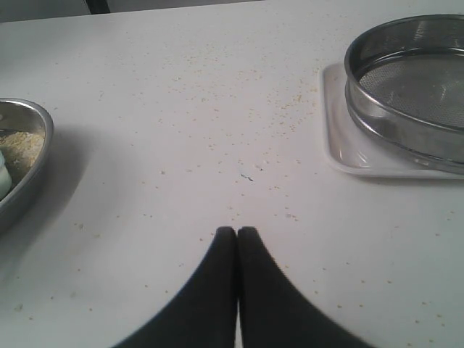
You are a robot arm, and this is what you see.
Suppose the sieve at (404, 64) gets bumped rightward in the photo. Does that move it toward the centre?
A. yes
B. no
B.
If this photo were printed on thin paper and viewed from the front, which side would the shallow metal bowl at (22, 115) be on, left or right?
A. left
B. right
A.
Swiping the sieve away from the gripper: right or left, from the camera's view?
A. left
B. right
B.
